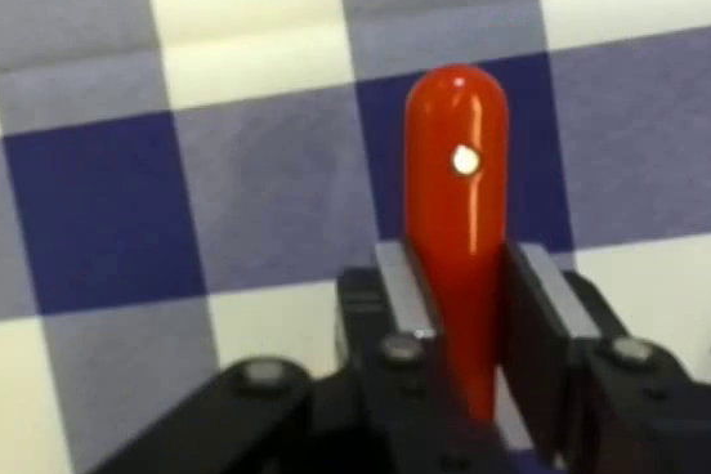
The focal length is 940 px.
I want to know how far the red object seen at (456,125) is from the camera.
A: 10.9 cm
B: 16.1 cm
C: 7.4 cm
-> B
